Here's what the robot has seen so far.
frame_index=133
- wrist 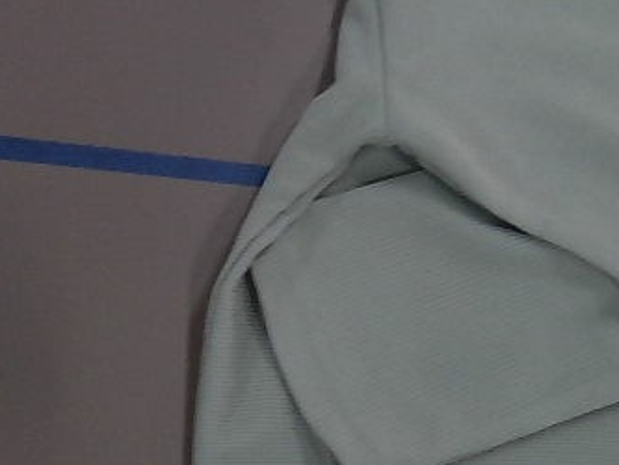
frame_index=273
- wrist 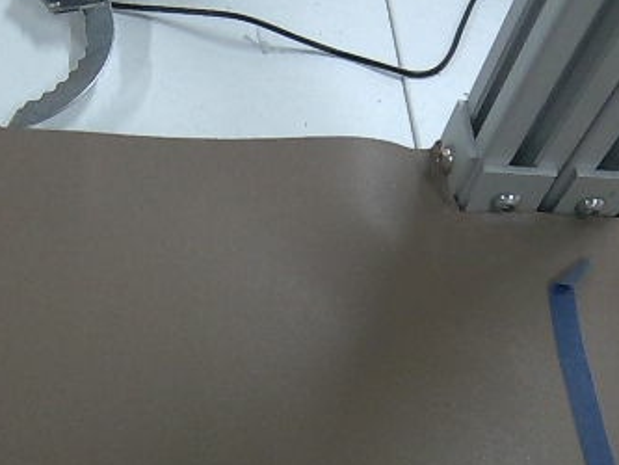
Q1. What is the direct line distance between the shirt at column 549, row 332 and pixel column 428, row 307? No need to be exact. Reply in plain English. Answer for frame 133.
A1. Somewhere around 57 mm.

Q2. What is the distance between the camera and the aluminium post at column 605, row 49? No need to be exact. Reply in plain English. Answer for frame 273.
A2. Approximately 262 mm.

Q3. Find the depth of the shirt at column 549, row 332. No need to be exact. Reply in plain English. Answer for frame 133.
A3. The depth is 384 mm.

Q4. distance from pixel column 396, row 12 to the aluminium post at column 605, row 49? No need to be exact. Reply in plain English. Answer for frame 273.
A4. My estimate is 312 mm.

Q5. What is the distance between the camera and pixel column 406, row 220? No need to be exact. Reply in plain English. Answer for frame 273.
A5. About 306 mm from the camera.

